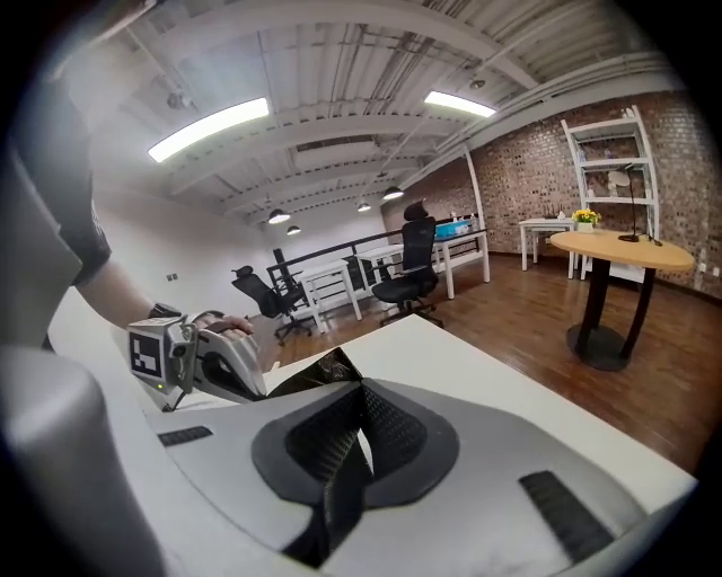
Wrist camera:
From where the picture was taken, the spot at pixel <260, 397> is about 0.6 feet away.
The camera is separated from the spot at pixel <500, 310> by 4.8 feet.
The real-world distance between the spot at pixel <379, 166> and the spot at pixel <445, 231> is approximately 9.7 feet.
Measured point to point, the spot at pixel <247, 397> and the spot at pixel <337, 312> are 8.2 feet apart.
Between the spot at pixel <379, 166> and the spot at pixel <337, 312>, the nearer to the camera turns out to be the spot at pixel <337, 312>.
